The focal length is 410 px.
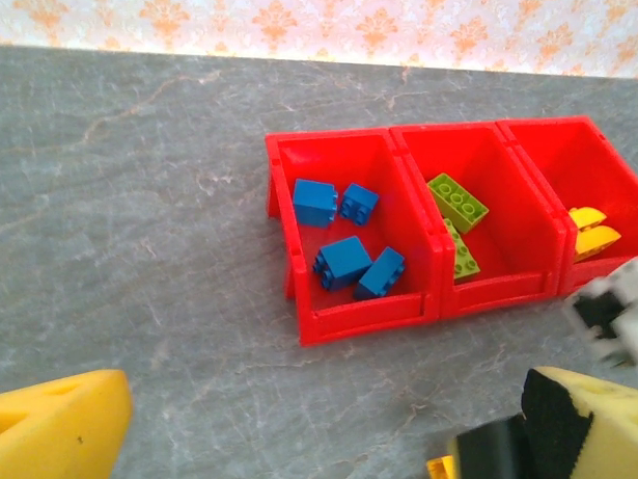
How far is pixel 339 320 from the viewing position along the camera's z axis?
31.9 centimetres

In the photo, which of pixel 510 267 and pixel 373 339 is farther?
pixel 510 267

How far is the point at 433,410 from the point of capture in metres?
0.332

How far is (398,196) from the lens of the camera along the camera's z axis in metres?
0.366

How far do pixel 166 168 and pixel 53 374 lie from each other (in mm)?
218

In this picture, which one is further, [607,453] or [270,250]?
[270,250]

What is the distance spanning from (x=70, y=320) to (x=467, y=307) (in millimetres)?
330

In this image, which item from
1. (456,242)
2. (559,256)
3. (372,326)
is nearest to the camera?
(372,326)

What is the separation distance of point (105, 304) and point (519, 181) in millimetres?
389

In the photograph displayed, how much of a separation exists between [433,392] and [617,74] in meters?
0.674

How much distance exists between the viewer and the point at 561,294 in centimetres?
37.4

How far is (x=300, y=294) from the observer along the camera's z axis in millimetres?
301

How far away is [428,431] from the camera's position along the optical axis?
12.71 inches

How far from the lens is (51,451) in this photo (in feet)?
0.237

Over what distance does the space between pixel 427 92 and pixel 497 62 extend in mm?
165

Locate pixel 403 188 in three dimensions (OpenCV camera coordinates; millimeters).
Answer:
(73, -44, 356)

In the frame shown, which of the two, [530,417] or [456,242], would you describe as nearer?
[530,417]

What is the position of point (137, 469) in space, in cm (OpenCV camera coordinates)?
(-12.6, 16.0, 28.0)

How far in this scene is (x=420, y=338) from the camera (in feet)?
1.198

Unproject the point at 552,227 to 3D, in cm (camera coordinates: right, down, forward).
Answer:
(20.4, -1.1, 35.6)

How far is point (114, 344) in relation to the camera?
0.323 m

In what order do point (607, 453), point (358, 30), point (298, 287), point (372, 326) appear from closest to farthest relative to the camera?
point (607, 453), point (298, 287), point (372, 326), point (358, 30)

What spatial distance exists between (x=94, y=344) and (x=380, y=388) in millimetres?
233
